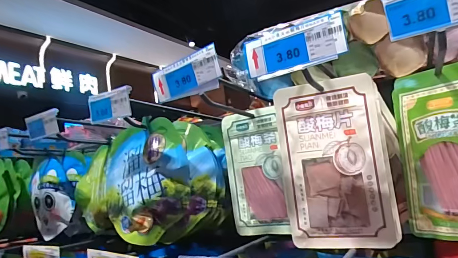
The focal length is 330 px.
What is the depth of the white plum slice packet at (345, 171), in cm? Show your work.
Endpoints: (322, 80), (349, 248)
True span ≈ 19.6 cm
Apparent span = √((349 − 322)² + (248 − 80)²) = 170 px
Depth = focal length × true span ÷ apparent span = 330 × 19.6 ÷ 170 = 38.0 cm
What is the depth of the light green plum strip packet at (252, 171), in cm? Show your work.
Endpoints: (248, 110), (264, 234)
True span ≈ 19.6 cm
Apparent span = √((264 − 248)² + (234 − 110)²) = 125 px
Depth = focal length × true span ÷ apparent span = 330 × 19.6 ÷ 125 = 51.7 cm
